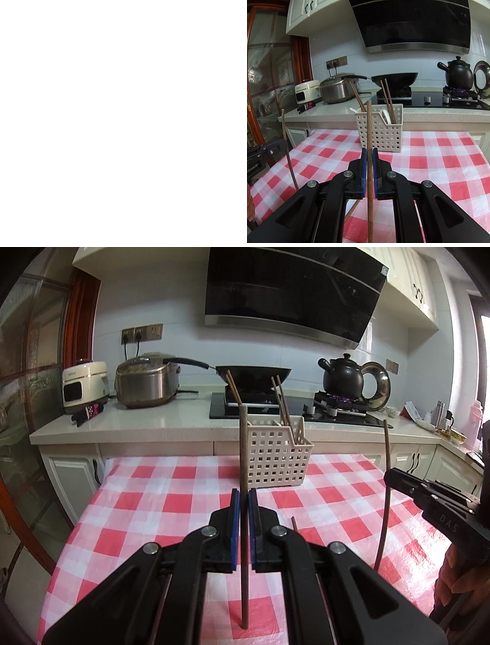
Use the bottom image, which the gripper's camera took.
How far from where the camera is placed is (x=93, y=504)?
30.0 centimetres

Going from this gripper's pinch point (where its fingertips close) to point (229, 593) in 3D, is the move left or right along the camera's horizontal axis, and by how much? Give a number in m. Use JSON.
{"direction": "left", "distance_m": 0.020}

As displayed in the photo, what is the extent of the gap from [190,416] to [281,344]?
740 mm

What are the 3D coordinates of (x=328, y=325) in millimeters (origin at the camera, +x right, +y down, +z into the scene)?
(457, -672, 792)

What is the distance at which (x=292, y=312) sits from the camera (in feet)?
2.445

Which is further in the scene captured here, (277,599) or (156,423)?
(156,423)

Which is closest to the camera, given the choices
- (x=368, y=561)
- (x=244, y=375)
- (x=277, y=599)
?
(x=277, y=599)

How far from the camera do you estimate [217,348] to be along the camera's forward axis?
3.016 feet

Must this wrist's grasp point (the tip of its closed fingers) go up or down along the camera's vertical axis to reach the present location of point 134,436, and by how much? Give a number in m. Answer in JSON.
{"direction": "up", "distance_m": 0.067}

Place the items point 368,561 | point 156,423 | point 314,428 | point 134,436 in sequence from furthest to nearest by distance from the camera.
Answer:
1. point 314,428
2. point 156,423
3. point 134,436
4. point 368,561

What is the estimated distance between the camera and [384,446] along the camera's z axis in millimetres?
633

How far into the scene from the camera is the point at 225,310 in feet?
2.376

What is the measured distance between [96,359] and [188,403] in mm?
778

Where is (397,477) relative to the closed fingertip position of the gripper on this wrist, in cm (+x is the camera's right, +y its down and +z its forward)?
(15.7, -0.6, 1.4)

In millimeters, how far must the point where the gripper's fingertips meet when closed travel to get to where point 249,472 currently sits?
260

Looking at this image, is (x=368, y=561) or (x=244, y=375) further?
(x=244, y=375)

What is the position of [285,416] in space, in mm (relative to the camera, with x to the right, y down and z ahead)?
(95, -75, 428)

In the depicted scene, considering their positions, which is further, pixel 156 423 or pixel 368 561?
pixel 156 423

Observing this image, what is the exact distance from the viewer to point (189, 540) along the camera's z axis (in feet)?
0.239

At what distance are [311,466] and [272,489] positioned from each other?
0.561 feet

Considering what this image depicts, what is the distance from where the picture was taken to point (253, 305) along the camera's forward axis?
2.337ft

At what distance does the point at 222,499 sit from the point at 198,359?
83.4 cm

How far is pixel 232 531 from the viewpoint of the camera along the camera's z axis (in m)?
0.081

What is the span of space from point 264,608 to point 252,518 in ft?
0.617

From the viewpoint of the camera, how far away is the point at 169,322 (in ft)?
2.642

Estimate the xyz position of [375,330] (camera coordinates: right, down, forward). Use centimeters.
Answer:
(97.7, -88.0, 93.8)

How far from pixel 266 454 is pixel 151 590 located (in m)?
0.340
